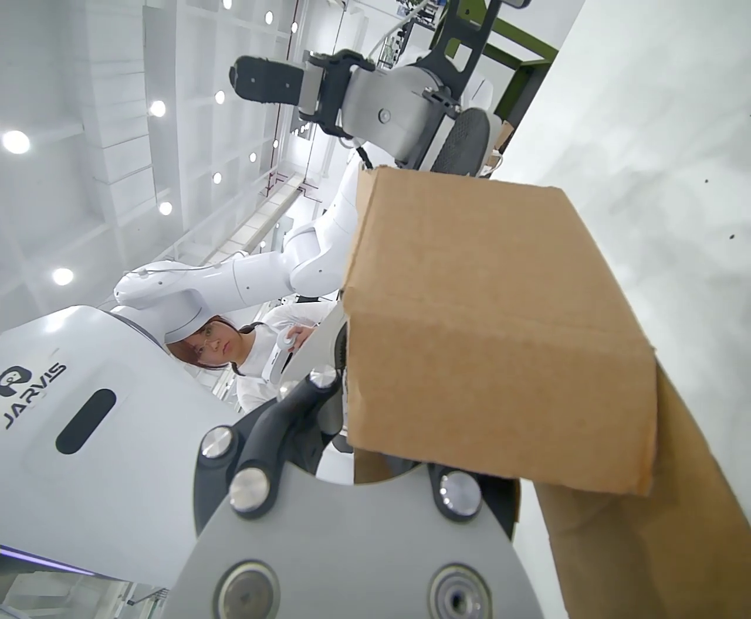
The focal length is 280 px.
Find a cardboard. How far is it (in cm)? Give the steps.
Position in the image: (496, 340)
Opposite edges: (345, 310), (651, 350)
Size in the image = sqrt((651 - 345)^2 + (350 - 310)^2) = 309 px
Physical size ≈ 6.7 cm
Distance = focal length * physical size / size in the image = 280 * 6.7 / 309 = 6.1 cm
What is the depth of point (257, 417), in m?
0.079
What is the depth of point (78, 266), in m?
3.296
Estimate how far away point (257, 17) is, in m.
4.619
